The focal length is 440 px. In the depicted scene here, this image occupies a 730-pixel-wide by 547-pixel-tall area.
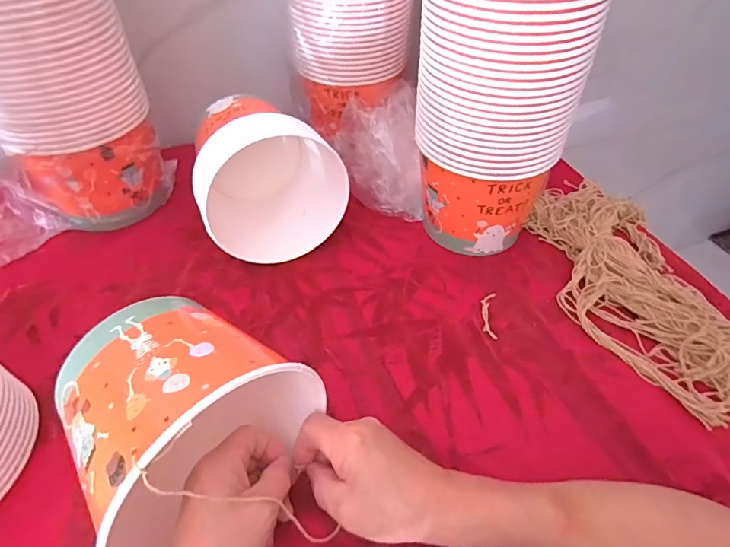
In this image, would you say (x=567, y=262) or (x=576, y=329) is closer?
(x=576, y=329)

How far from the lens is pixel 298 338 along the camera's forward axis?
0.477 meters

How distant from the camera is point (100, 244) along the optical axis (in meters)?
0.578

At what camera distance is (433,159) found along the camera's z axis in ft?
1.568

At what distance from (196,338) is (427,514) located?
0.640ft

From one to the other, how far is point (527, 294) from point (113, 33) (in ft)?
1.801

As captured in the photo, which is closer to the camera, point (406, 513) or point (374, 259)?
point (406, 513)

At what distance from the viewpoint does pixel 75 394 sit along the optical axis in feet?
1.027

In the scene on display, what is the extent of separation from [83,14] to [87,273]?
11.46 inches

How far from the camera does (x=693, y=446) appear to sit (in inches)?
15.77

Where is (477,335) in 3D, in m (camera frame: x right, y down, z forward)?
(0.119, 0.064, 0.476)

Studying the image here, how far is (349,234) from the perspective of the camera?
22.31 inches

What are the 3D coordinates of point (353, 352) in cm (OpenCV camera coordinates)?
(-1.1, 7.9, 46.6)

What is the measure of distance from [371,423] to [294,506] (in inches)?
3.51

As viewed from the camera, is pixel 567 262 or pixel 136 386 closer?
pixel 136 386

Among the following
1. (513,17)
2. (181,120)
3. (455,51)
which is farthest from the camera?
(181,120)

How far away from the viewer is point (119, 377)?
300 millimetres

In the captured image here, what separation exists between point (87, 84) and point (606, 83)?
175.3 cm

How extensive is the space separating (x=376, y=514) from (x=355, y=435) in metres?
0.050

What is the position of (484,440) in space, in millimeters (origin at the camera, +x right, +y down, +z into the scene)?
(106, 145, 406)

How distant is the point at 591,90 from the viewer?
1.647 m

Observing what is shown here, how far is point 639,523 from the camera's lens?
30.3 cm

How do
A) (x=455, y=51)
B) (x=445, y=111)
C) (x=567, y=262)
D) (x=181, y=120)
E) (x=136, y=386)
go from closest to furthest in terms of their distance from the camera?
(x=136, y=386)
(x=455, y=51)
(x=445, y=111)
(x=567, y=262)
(x=181, y=120)
